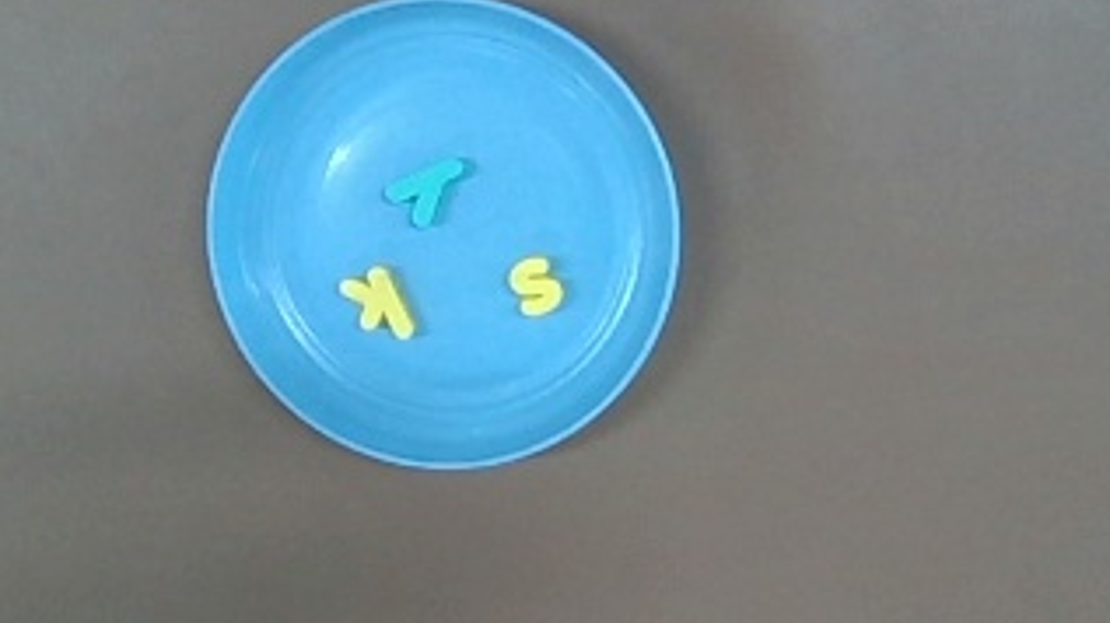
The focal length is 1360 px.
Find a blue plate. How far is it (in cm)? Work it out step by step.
Position in the image: (299, 358)
Edges: (274, 61), (614, 400)
Size in the image = sqrt((614 - 274)^2 + (400 - 61)^2) = 480 px
Physical size: about 20.0 cm
Depth = focal length * physical size / size in the image = 1360 * 20.0 / 480 = 56.7 cm
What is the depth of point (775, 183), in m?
0.579
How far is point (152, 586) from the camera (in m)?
0.618
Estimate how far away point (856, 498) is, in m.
0.596
